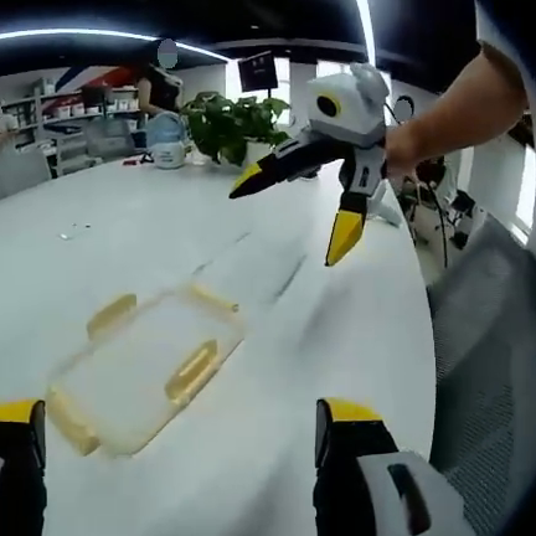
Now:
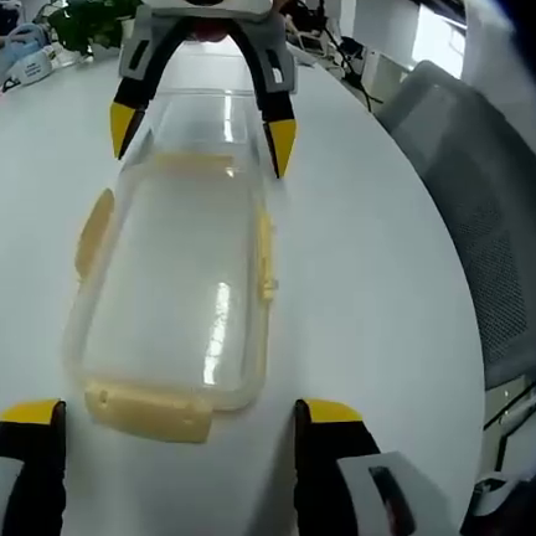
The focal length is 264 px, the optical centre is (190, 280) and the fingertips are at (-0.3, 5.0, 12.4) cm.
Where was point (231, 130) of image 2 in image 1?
[255, 289]
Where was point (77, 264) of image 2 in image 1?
[87, 329]
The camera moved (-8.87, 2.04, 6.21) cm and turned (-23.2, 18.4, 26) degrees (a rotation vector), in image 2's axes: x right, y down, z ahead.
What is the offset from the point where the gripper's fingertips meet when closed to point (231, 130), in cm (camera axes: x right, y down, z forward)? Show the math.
Match in image 1: (255, 289)
Lens distortion: noticeable, but triangulation still works here
Corrected for the turn = (255, 289) rotated by (23.2, -18.4, -26) degrees = (144, 169)
Shift in x = 144 - 231 = -87 px
Pixels from centre = 144 - 190 = -46 px
Depth = (focal length * move right - pixels from centre * move ahead) / shift = (264 * (-8.87) - (-46) * 6.21) / (-87) = (-2341.68 - (-285.66)) / (-87) = -2056.02 / (-87) = 23.6 cm
Right of the camera: about 4.2 cm
Down from the camera: about -15.3 cm
From the fingertips = (right, down, depth) - fingertips = (4.2, -15.3, 23.6) - (-0.3, 5.0, 12.4) = (4.5, -20.3, 11.2) cm
Between the fingers? no
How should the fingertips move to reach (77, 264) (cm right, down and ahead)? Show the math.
Match in image 1: (87, 329)
Lens distortion: small
Corrected for the turn = (87, 329) rotated by (23.2, -18.4, -26) degrees = (-7, 291)
Shift in x = -7 - 77 = -84 px
Pixels from centre = -7 - 190 = -197 px
Depth = (focal length * move right - pixels from centre * move ahead) / shift = (264 * (-8.87) - (-197) * 6.21) / (-84) = (-2341.68 - (-1223.37)) / (-84) = -1118.31 / (-84) = 13.3 cm
Right of the camera: about -6.1 cm
Down from the camera: about -0.8 cm
From the fingertips = (right, down, depth) - fingertips = (-6.1, -0.8, 13.3) - (-0.3, 5.0, 12.4) = (-5.8, -5.8, 0.9) cm
Between the fingers? no
